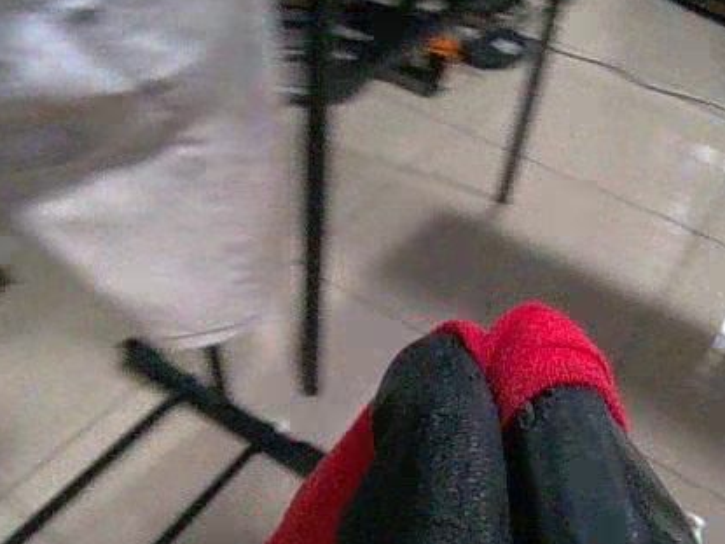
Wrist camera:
Q1. Estimate depth: the red cloth at (542, 361). A rough figure will do.
A1. 0.08 m.

Q2. Which one is more distant from the lens: point (123, 95) or point (697, 490)?
A2. Point (697, 490).

Q3. So is point (247, 455) further from the camera than 0.5 m, would you say?
A3. Yes.

Q4. Estimate the distance that separates the red cloth at (542, 361) and point (234, 46). A rough figure will do.
A4. 0.43 m.

Q5. Tell which is farther away: point (699, 487) or point (130, 56).
A5. Point (699, 487).

